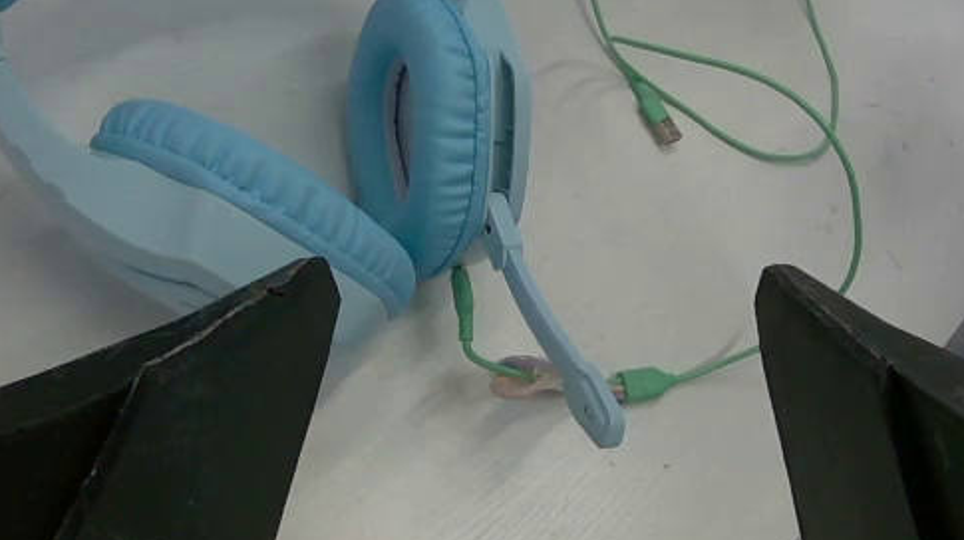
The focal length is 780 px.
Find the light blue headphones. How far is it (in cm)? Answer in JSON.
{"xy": [189, 207], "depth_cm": 22.5}
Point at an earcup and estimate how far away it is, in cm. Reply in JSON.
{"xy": [418, 66], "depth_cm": 28.7}
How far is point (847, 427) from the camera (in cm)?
10.2
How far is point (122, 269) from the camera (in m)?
0.236
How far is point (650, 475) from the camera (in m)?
0.350
